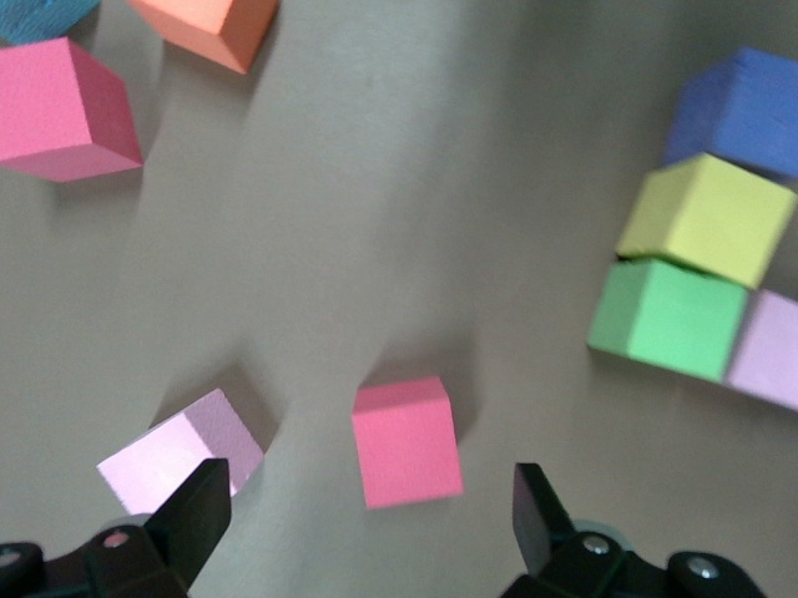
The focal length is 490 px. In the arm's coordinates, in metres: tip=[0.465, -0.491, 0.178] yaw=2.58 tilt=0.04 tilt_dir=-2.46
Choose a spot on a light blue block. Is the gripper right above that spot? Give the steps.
Light blue block: at (29, 21)
Where the gripper would land: (385, 377)
Gap right in the picture: about -0.226 m
Gap up in the picture: about 0.242 m
Picture right, in the arm's axes = (cos(yaw), sin(yaw)) = (cos(2.58), sin(2.58)) = (-0.846, 0.533)
Picture up, in the arm's axes = (-sin(yaw), cos(yaw)) = (-0.533, -0.846)
Move = gap right * picture right + gap up * picture up = -0.226 * (-0.846, 0.533) + 0.242 * (-0.533, -0.846) = (0.062, -0.325) m
Goal = tip + move = (0.465, -0.491) + (0.062, -0.325) = (0.527, -0.816) m
Length of the move = sqrt(0.062^2 + (-0.325)^2) = 0.331 m
Lined up (within 0.02 m)? 0.331 >= 0.02, so no
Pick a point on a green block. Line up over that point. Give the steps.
Green block: at (668, 317)
Where the gripper would land: (385, 377)
Gap right in the picture: about 0.172 m
Gap up in the picture: about 0.046 m
Picture right, in the arm's axes = (cos(yaw), sin(yaw)) = (cos(2.58), sin(2.58)) = (-0.846, 0.533)
Picture up, in the arm's axes = (-sin(yaw), cos(yaw)) = (-0.533, -0.846)
Move = gap right * picture right + gap up * picture up = 0.172 * (-0.846, 0.533) + 0.046 * (-0.533, -0.846) = (-0.170, 0.053) m
Goal = tip + move = (0.465, -0.491) + (-0.170, 0.053) = (0.295, -0.438) m
Length of the move = sqrt((-0.170)^2 + 0.053^2) = 0.178 m
Lined up before moving (within 0.02 m)? 0.178 >= 0.02, so no
